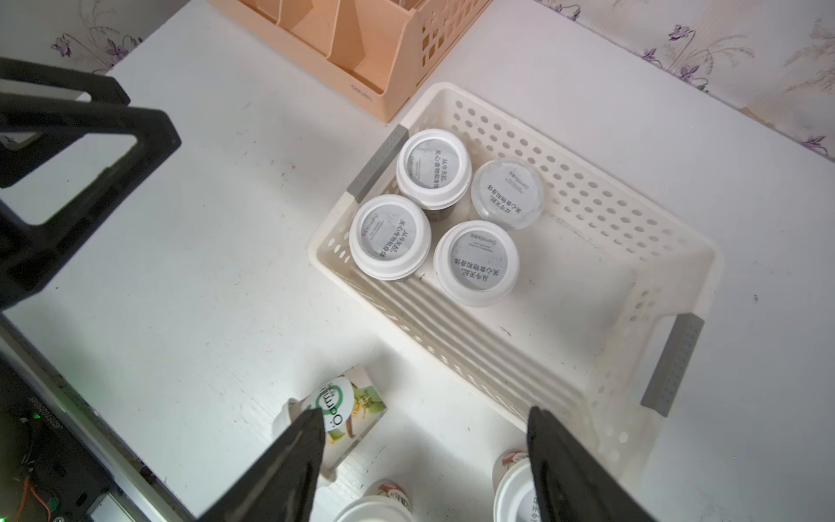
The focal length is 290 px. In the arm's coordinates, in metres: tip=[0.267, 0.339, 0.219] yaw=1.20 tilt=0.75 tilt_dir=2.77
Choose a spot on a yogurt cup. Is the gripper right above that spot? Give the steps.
Yogurt cup: pixel (476, 254)
Spot straight below the gripper: (421, 376)
Gap right in the picture ≈ 0.048 m
Gap up in the picture ≈ 0.098 m
Picture right, in the arm's axes = (cos(yaw), sin(yaw)) = (cos(1.20), sin(1.20)) = (0.362, 0.932)
Picture up, in the arm's axes = (-sin(yaw), cos(yaw)) = (-0.932, 0.362)
Move = gap right × picture right + gap up × picture up = 0.048 × (0.362, 0.932) + 0.098 × (-0.932, 0.362) = (-0.074, 0.080) m
Goal = tip + move = (0.267, 0.339) + (-0.074, 0.080) = (0.193, 0.419) m
Length of the move = √((-0.074)² + 0.080²) = 0.109 m
Lined up (within 0.02 m)? 0.109 ≥ 0.02, so no
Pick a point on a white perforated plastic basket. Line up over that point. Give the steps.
White perforated plastic basket: pixel (619, 269)
Spot straight below the gripper: (421, 376)
Gap right in the picture ≈ 0.220 m
Gap up in the picture ≈ 0.106 m
Picture right, in the arm's axes = (cos(yaw), sin(yaw)) = (cos(1.20), sin(1.20)) = (0.362, 0.932)
Picture up, in the arm's axes = (-sin(yaw), cos(yaw)) = (-0.932, 0.362)
Move = gap right × picture right + gap up × picture up = 0.220 × (0.362, 0.932) + 0.106 × (-0.932, 0.362) = (-0.019, 0.243) m
Goal = tip + move = (0.267, 0.339) + (-0.019, 0.243) = (0.248, 0.582) m
Length of the move = √((-0.019)² + 0.243²) = 0.244 m
Lined up before moving (within 0.02 m)? 0.244 ≥ 0.02, so no
